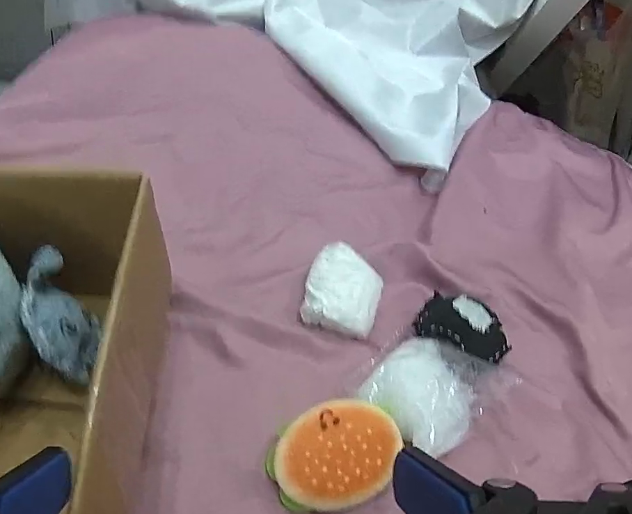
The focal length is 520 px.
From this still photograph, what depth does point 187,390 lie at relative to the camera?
0.25m

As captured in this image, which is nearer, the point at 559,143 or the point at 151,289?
the point at 151,289

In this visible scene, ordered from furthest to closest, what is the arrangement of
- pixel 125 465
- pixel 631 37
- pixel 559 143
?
1. pixel 631 37
2. pixel 559 143
3. pixel 125 465

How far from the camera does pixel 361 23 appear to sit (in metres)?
0.56

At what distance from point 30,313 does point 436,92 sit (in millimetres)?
396

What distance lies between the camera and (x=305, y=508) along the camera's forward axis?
219 mm

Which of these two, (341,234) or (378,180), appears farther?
(378,180)

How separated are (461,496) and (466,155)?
1.180ft

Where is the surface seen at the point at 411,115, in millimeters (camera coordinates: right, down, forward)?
(83, -121, 429)

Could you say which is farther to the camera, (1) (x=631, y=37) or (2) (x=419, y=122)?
(1) (x=631, y=37)

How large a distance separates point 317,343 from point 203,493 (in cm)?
10.4

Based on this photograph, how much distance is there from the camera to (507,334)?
31.7 cm

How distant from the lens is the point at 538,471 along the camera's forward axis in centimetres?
25.4

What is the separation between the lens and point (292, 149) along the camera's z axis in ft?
1.29

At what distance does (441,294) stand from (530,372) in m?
0.08

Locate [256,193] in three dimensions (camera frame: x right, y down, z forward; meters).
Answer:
(-0.040, -0.044, 0.356)

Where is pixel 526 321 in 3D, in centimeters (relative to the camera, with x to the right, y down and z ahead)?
(14.3, 3.9, 32.8)

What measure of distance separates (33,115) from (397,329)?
0.33 metres

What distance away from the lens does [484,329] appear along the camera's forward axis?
285mm

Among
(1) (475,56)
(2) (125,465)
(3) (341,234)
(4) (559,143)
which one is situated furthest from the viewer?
(1) (475,56)

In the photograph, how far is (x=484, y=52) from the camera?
600 mm

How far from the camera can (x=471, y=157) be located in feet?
1.39

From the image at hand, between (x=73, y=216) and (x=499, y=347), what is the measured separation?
0.24 m
